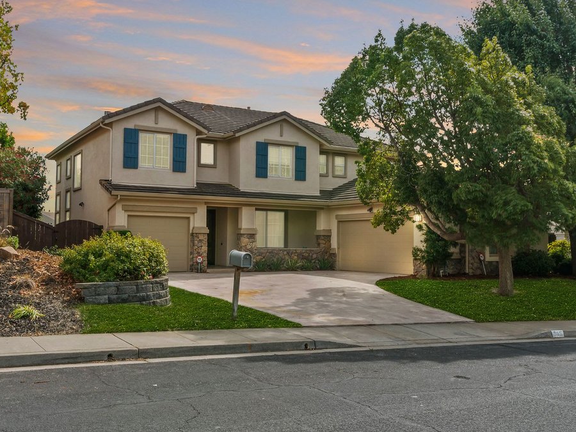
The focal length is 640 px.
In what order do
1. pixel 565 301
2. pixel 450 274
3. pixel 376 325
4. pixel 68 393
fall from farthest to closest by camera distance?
pixel 450 274
pixel 565 301
pixel 376 325
pixel 68 393

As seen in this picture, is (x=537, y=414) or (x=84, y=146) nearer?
(x=537, y=414)

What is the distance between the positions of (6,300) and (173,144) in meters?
14.2

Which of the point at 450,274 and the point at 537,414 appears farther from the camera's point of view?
the point at 450,274

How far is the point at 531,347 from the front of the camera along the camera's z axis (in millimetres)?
12484

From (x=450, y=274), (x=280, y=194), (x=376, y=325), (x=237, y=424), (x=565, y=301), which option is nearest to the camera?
(x=237, y=424)

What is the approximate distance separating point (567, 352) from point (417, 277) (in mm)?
11281

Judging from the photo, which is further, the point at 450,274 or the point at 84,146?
the point at 84,146

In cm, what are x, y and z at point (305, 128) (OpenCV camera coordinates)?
(80, -398, 2888)

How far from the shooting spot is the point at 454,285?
67.8ft

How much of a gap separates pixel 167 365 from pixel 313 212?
69.1ft

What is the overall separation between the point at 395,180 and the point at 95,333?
1155cm

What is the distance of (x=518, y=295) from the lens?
764 inches

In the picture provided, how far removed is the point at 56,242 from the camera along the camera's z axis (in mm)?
24034

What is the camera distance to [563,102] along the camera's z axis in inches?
841

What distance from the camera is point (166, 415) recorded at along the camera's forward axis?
6.76 metres

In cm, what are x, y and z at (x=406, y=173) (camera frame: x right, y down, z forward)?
(373, -136, 2016)

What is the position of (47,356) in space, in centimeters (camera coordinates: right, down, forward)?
(-356, 208, 952)

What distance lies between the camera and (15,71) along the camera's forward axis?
17.1m

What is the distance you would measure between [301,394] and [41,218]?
3430 cm

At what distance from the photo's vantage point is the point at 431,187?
1910 centimetres

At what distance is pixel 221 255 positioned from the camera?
1143 inches

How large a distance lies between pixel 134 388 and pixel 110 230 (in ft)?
58.1
